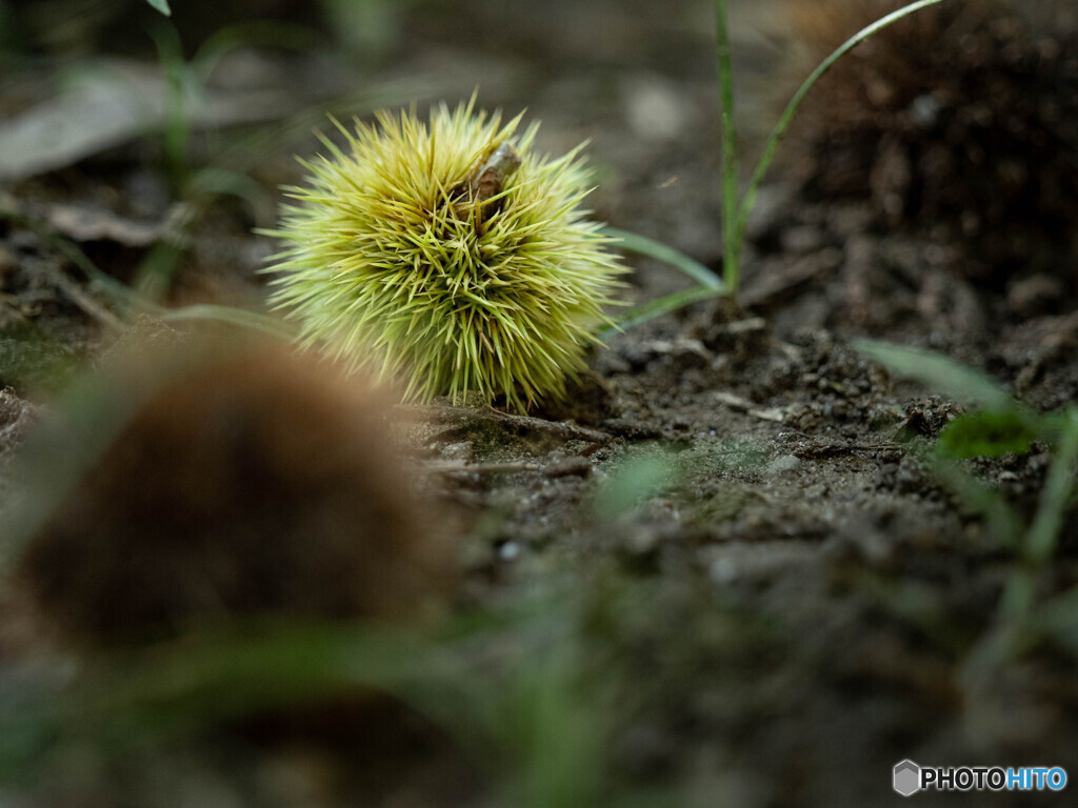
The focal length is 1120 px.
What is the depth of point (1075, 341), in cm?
21.9
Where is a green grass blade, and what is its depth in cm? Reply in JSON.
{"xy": [938, 374], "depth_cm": 16.7}
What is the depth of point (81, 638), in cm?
13.1
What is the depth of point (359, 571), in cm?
13.4
